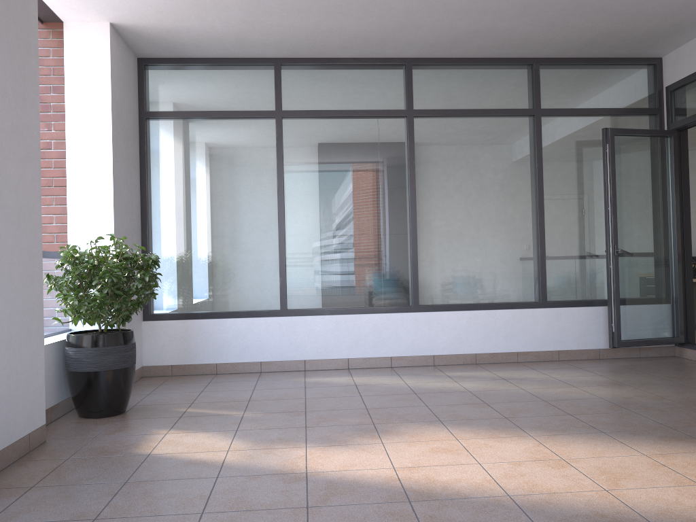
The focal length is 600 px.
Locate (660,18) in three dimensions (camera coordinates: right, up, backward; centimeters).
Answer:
(256, 198, -493)

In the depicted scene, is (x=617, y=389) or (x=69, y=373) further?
(x=617, y=389)

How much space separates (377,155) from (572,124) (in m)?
1.92

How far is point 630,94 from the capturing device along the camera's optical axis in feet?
19.3

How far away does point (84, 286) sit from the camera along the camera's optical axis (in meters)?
3.91

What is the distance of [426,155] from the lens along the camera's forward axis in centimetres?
571

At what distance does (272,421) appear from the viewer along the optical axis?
12.1ft

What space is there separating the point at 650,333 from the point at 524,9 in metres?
3.14

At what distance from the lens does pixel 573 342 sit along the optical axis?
18.8 feet

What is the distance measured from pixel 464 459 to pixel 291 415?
1332 millimetres

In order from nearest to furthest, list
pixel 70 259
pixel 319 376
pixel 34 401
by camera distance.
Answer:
pixel 34 401 → pixel 70 259 → pixel 319 376

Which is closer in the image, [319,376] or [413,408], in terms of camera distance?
[413,408]

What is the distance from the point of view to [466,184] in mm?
5732

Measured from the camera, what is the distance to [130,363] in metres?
3.98

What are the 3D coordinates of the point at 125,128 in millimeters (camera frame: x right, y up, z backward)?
(-1870, 1111, -5065)

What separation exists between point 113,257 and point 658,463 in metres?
3.48

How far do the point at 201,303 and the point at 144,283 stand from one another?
1.55 meters

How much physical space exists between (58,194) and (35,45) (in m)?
1.55

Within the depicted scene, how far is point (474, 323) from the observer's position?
5.65 metres

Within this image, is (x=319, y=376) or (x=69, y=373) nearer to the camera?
(x=69, y=373)

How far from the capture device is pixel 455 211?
5.72 meters

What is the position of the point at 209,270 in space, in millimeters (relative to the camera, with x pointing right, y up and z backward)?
(-1271, -84, -5539)

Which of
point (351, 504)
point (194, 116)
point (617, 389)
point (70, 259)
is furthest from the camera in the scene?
point (194, 116)
